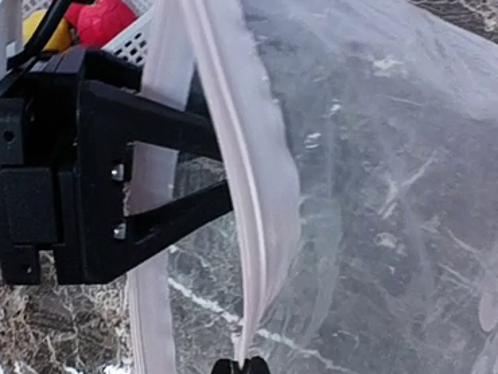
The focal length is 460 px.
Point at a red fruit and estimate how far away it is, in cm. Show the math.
Position in the image: (109, 15)
Opposite edges: (79, 38), (123, 2)
Size in pixels = √((123 - 79)² + (38 - 2)²) = 57 px
Actual size ≈ 5.9 cm
Depth = focal length · actual size / size in pixels = 460 · 5.9 / 57 = 47.6 cm
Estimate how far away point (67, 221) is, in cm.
13.9
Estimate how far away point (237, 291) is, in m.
0.33
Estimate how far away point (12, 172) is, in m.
0.13
